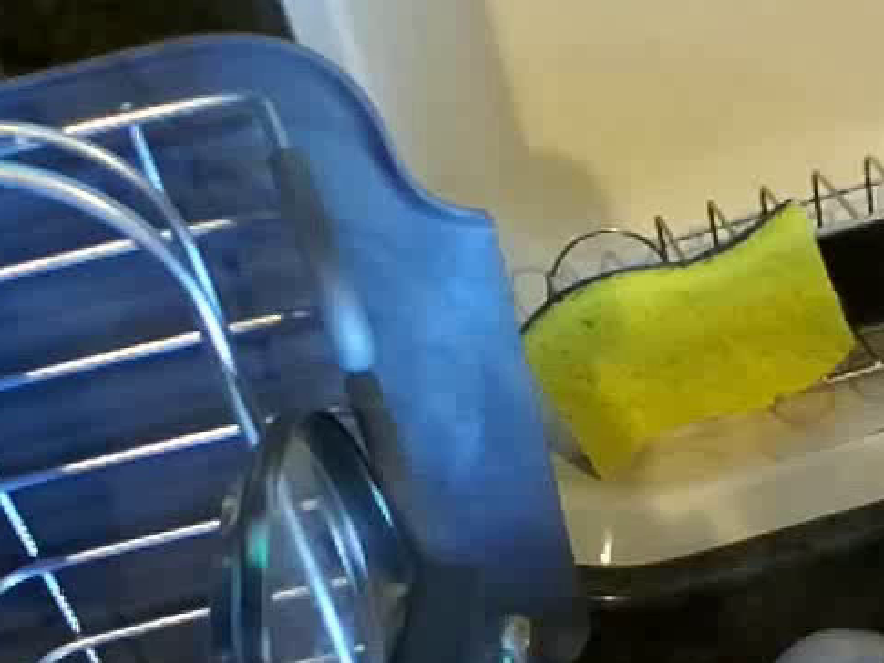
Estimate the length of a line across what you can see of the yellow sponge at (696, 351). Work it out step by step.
Real span ≈ 6.6 cm
Opposite edges: (657, 266), (724, 413)
Span in the image = √((724 - 657)² + (413 - 266)²) = 162 px
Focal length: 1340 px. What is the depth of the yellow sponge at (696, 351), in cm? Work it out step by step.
Distance from the camera = focal length · real span / span in the image = 1340 · 6.6 / 162 = 54.6 cm
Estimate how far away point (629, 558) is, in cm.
49.2
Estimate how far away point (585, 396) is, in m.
0.510
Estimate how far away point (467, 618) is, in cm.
14.1
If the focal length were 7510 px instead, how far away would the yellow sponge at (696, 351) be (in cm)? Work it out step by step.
Distance from the camera = focal length · real span / span in the image = 7510 · 6.6 / 162 = 306.0 cm
